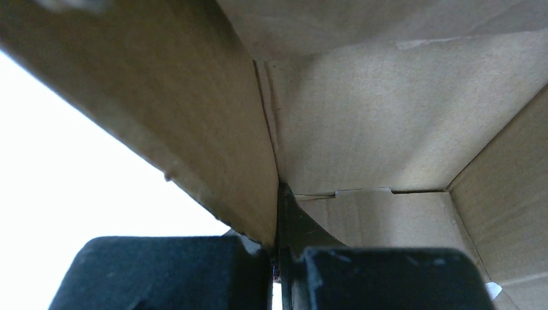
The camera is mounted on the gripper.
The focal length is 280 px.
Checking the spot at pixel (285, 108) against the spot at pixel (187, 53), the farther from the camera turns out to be the spot at pixel (285, 108).
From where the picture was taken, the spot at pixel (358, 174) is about nineteen centimetres away.
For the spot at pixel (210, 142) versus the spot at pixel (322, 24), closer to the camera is the spot at pixel (210, 142).
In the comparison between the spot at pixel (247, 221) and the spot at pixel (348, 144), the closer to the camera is the spot at pixel (247, 221).
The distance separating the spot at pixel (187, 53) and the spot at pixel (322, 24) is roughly five centimetres.
